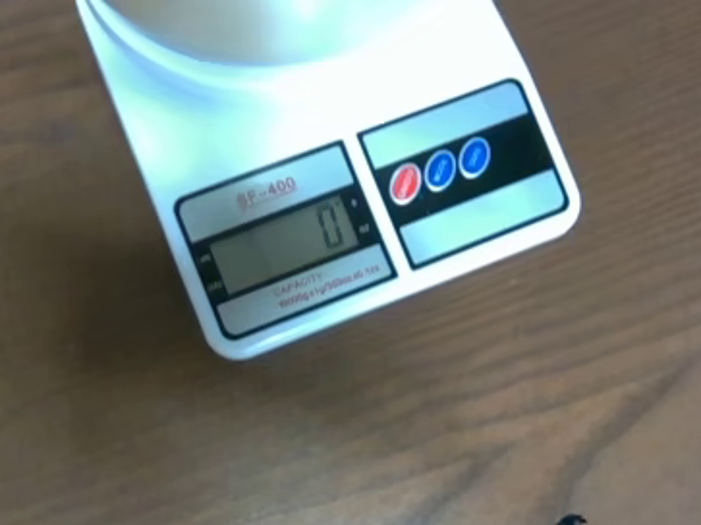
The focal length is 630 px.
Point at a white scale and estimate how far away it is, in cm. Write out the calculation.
Position in the image: (358, 172)
Edges: (148, 185), (513, 44)
Size in the image = sqrt((513 - 148)^2 + (185 - 44)^2) = 391 px
Real size ≈ 15.0 cm
Depth = focal length * real size / size in the image = 630 * 15.0 / 391 = 24.2 cm
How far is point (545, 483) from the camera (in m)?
0.23
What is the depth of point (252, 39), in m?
0.20
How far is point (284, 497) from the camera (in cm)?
22.9
